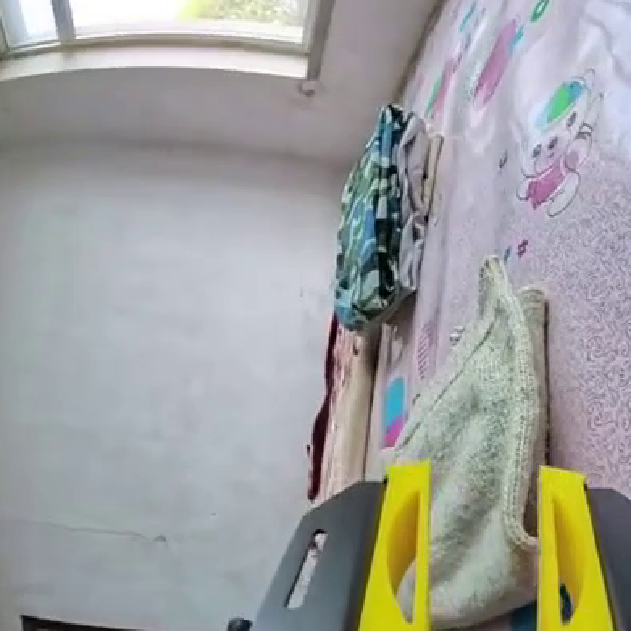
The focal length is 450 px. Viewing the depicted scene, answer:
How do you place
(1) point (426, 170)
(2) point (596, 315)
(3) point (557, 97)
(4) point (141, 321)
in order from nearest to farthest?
(2) point (596, 315), (3) point (557, 97), (1) point (426, 170), (4) point (141, 321)

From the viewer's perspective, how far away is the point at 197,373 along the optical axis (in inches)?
100.59

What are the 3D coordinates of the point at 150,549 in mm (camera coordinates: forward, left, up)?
(2160, 932, -1108)

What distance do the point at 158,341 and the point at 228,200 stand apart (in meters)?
0.962

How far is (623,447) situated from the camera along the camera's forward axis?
0.205 meters

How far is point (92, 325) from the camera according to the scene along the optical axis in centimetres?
261.4

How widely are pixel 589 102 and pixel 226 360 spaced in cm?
240.4

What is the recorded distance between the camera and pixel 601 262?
27.6 centimetres

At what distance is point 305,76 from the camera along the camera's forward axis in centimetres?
258.4

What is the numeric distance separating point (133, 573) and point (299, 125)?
2.698 metres

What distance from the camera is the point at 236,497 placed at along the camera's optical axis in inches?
90.37

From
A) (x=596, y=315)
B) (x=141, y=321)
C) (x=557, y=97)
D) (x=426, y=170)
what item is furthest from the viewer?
(x=141, y=321)

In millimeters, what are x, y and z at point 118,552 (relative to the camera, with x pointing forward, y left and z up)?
(2143, 1115, -1110)

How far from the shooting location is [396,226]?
35.52 inches

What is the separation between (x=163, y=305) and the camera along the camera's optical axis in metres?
2.692

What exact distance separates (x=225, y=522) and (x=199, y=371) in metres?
0.812

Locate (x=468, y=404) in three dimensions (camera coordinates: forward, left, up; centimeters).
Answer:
(34.6, -12.1, -6.8)

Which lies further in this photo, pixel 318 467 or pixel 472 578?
pixel 318 467

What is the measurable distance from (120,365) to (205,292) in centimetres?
62.0

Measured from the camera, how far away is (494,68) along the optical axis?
0.688 m

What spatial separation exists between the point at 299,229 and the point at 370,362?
188.5 cm

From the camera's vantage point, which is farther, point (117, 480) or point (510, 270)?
point (117, 480)
